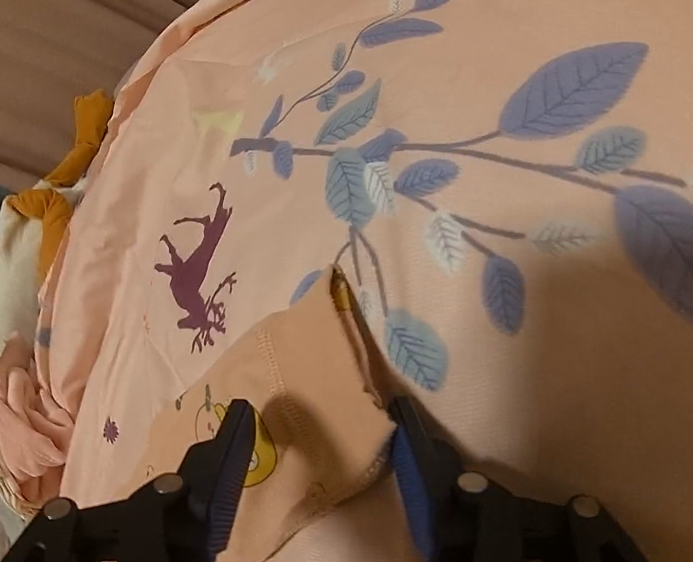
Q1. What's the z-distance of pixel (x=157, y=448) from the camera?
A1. 18.6 cm

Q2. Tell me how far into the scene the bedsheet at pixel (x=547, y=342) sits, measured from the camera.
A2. 8.5 cm

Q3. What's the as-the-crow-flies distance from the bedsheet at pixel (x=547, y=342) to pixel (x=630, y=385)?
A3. 2.4 cm

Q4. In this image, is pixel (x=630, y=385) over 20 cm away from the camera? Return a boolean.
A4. false

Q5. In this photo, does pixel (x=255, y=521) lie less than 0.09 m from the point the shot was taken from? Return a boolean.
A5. false

